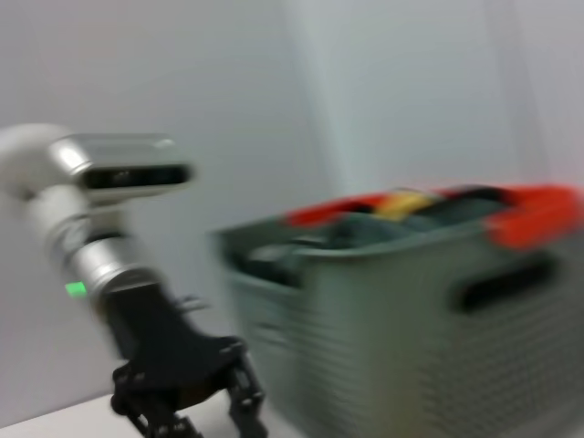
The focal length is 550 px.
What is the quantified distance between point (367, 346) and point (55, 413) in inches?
18.53

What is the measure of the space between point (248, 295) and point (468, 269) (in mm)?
237

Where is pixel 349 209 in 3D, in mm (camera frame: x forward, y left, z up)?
(746, -69, 15)

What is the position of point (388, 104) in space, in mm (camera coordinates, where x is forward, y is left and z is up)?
(712, -116, 149)

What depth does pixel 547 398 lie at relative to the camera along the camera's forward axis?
47.3cm

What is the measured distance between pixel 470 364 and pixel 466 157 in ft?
0.879

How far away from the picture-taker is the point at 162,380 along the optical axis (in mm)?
382

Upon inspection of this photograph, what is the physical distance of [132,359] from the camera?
15.34 inches

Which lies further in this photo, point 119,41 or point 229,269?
point 119,41

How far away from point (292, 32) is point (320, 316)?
0.511 metres

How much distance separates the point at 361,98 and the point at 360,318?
1.400ft

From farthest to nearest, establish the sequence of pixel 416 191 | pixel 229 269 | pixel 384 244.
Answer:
pixel 416 191 → pixel 229 269 → pixel 384 244

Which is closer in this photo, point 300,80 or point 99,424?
point 99,424

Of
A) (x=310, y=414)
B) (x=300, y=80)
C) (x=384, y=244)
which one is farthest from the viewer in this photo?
(x=300, y=80)

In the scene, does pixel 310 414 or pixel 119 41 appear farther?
pixel 119 41

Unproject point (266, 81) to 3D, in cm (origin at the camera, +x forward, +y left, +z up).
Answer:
(79.9, 4.5, 20.0)

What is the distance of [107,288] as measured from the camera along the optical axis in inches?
16.90

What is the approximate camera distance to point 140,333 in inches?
15.99

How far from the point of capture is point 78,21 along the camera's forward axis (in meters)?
0.696

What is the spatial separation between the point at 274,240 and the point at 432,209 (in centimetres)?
29.7

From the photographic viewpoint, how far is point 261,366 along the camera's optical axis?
23.17 inches

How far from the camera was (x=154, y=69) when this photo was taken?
2.414 feet

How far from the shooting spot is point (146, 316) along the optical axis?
0.420 metres
